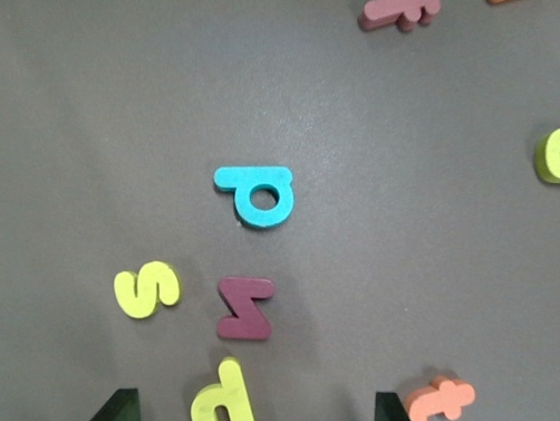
Input: Please estimate how far the dark red zigzag letter at (244, 308) lies ahead of the gripper tips along its pointing axis. (Unit: cm) Leave out the unit.
Output: 1.3
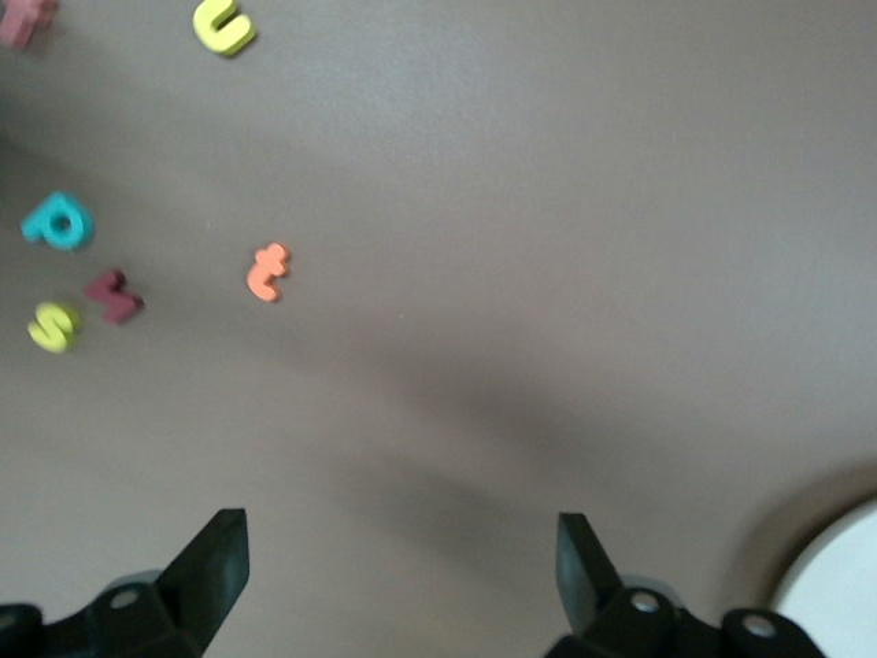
Input: Please estimate how far the dark red letter at (113, 295) lies ahead of the gripper tips along its pointing axis. (Unit: cm) Leave out the unit.
Output: 13.6
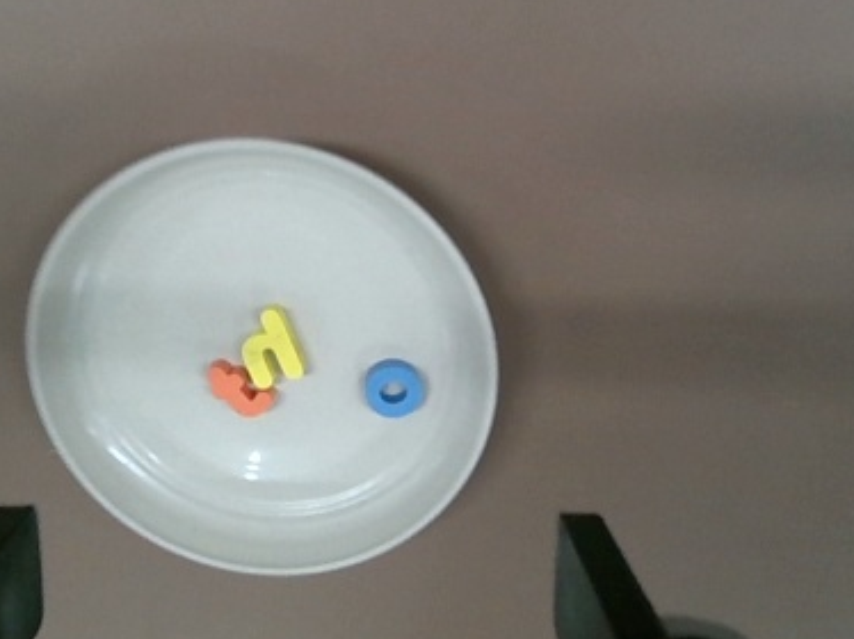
Input: Please estimate how far the plate at (202, 233) lies ahead of the gripper tips along its pointing axis. (Unit: cm) Leave out the unit.
Output: 21.3
